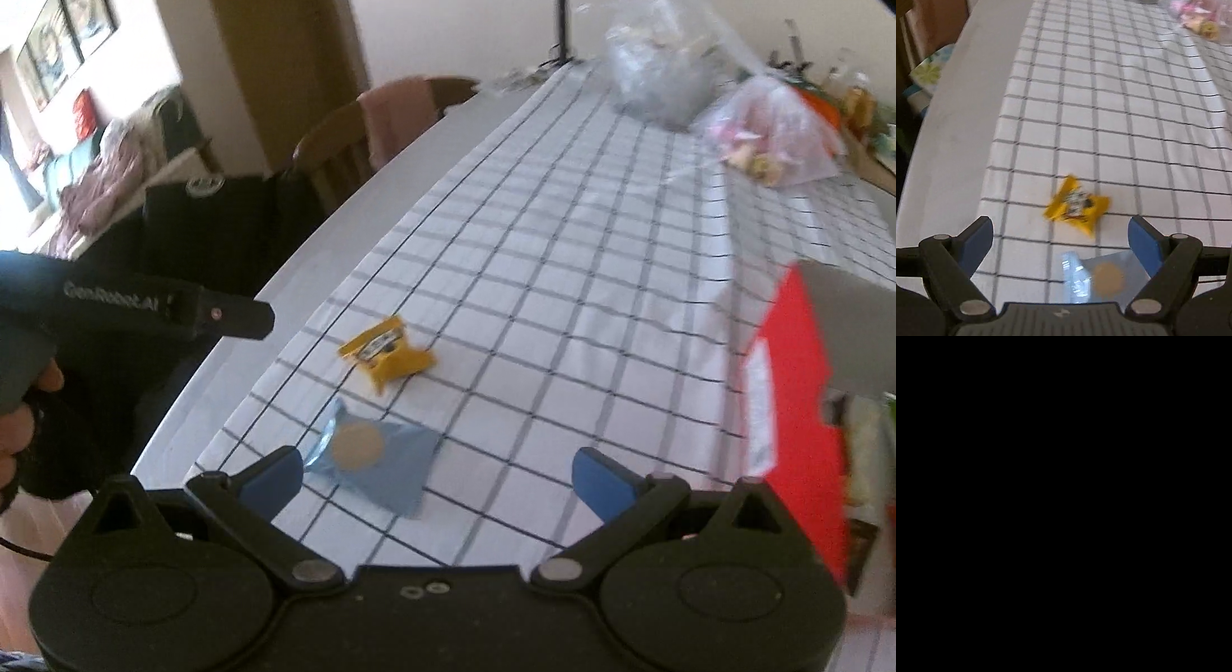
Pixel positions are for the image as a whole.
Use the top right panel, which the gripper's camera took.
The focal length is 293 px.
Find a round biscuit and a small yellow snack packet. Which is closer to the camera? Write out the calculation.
Round biscuit: pixel (1101, 275), depth: about 24.0 cm
Small yellow snack packet: pixel (1076, 205), depth: about 27.6 cm
Comparison: 24.0 < 27.6
Answer: round biscuit
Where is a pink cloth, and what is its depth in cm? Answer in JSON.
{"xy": [935, 5], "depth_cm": 63.3}
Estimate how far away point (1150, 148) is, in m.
0.362
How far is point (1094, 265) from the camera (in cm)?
25.0
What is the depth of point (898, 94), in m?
0.642
